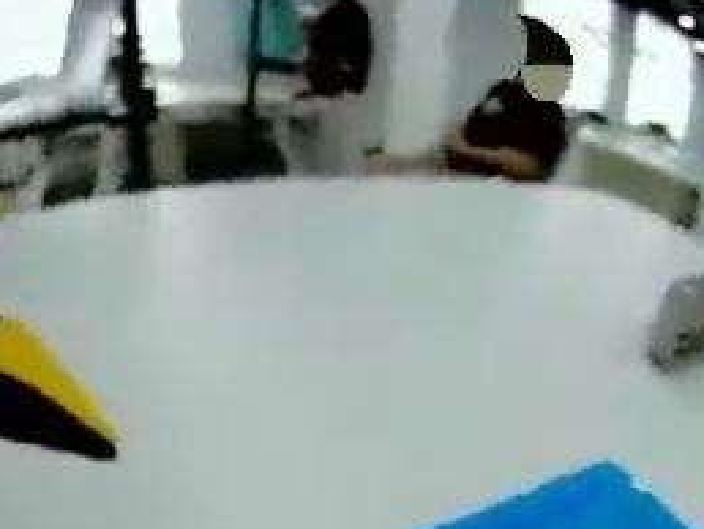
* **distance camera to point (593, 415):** 0.326 m
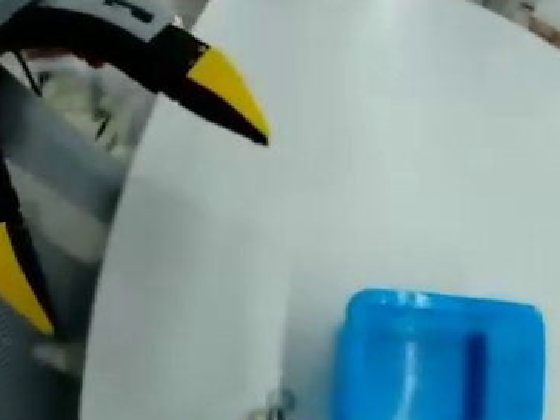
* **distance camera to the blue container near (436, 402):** 0.156 m
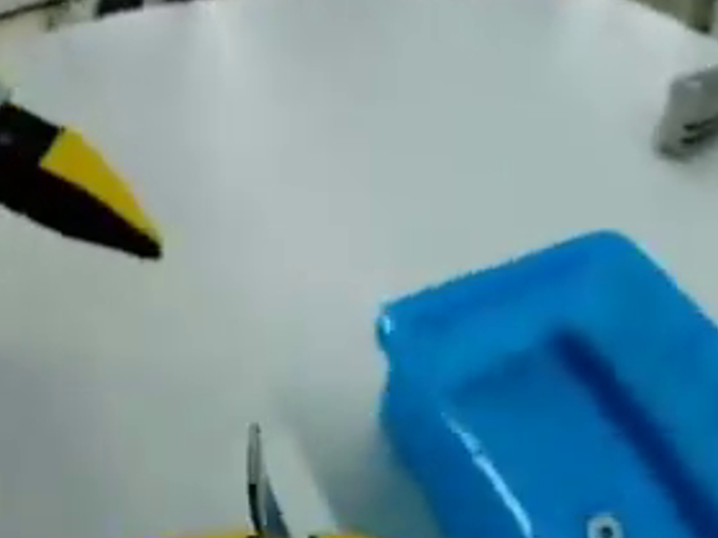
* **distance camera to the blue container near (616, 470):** 0.187 m
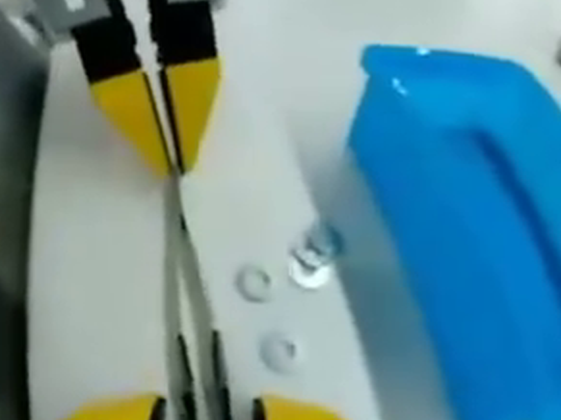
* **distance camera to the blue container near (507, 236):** 0.194 m
